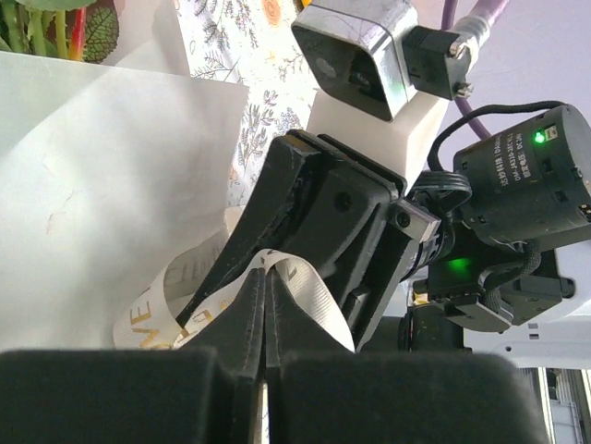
Input: Pick the farther one: the surface at (590,406) or the surface at (370,324).
Output: the surface at (590,406)
Input: Pick the farther one: the surface at (500,396) or the surface at (566,360).
Output: the surface at (566,360)
Input: Pick the farther one: the surface at (365,413) or the surface at (329,106).
Output: the surface at (329,106)
Input: Would you say the surface at (138,230) sits under 70 millimeters away from the camera? (yes/no)
Output: no
Input: Give the 3D distance separating the surface at (138,230) and the surface at (590,406). Measure in millimeters.
Output: about 3409 millimeters
Input: Distance between the surface at (566,360) and the surface at (370,324) please
Measure in millimeters.
Output: about 313 millimeters
